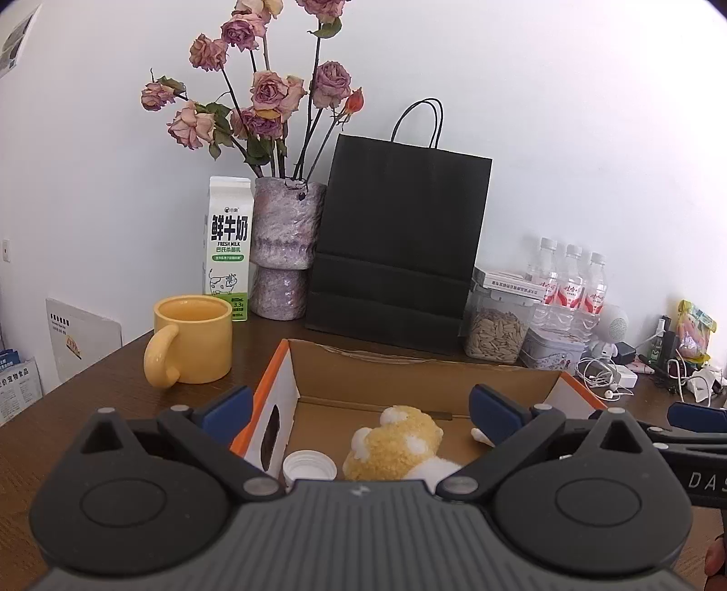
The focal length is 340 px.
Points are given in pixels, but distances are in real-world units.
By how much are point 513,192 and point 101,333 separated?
1.105m

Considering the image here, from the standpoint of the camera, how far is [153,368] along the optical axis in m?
0.277

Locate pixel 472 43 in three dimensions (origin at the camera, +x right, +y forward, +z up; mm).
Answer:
(224, 508, 524)

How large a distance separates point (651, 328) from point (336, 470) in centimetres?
82.1

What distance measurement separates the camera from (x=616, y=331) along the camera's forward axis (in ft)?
1.824

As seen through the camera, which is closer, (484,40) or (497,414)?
(497,414)

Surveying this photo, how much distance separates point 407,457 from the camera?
8.40 inches

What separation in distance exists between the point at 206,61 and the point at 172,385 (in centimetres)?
48.3

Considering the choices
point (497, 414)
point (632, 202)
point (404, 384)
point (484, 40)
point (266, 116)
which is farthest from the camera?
point (632, 202)

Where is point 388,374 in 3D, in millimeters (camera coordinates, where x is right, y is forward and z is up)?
(27, 346, -73)

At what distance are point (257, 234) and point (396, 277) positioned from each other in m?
0.237

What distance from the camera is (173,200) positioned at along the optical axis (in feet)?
2.153

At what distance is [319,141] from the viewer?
1.909ft

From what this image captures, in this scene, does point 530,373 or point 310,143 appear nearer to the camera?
point 530,373

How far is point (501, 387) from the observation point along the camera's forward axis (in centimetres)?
35.7

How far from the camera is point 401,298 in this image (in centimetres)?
54.1

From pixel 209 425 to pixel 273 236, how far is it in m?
0.462

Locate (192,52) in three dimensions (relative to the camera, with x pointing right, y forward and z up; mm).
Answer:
(-272, 381, 405)

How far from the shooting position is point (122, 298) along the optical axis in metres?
0.736

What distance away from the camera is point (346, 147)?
0.502m

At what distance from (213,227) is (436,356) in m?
0.405

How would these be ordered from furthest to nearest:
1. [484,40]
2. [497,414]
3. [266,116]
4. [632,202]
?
[632,202] > [484,40] > [266,116] > [497,414]
